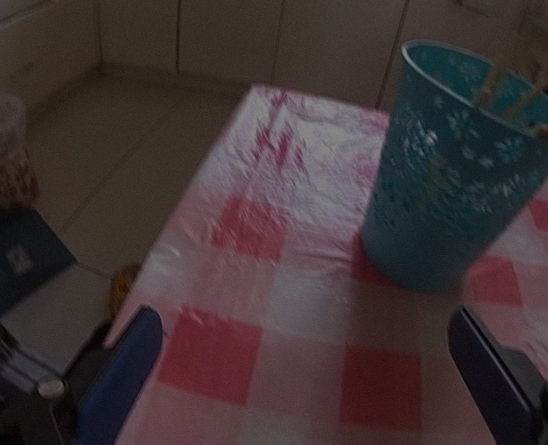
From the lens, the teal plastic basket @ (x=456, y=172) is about 202 mm away.
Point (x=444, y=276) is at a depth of 270 mm.
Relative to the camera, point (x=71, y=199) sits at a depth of 934 mm.
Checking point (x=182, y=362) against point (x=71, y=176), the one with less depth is point (x=182, y=362).
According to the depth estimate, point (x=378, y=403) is 220 mm from the camera.
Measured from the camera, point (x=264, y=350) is 240 mm away.
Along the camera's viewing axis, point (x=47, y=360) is 619 mm out.
